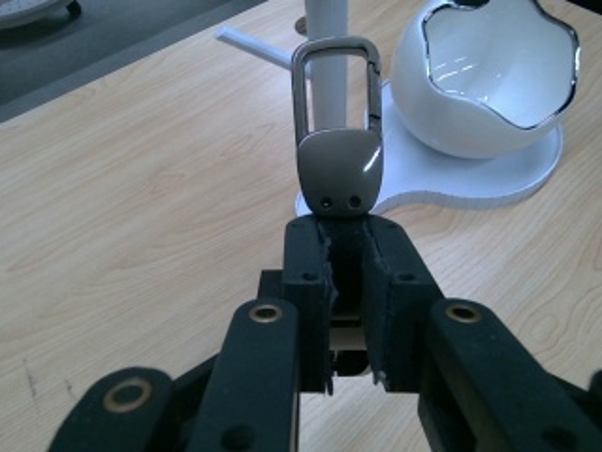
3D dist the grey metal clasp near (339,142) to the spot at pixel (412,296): 2.1 inches
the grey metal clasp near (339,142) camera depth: 4.5 inches
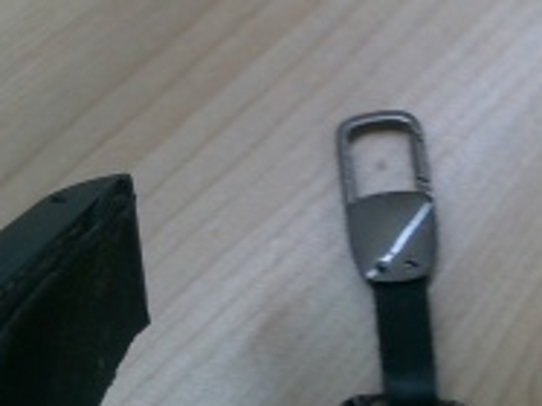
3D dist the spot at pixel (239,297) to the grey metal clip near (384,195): 1.6 inches
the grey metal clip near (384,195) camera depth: 5.6 inches
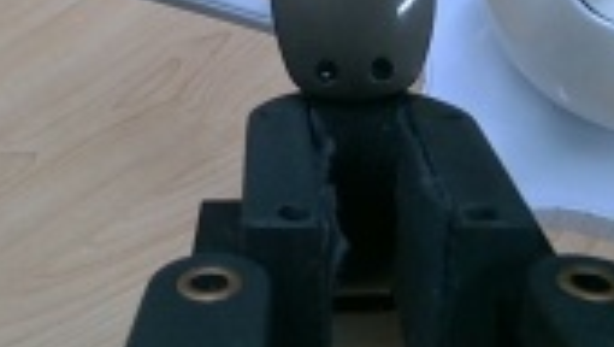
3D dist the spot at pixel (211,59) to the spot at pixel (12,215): 4.1 inches
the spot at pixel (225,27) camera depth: 13.8 inches
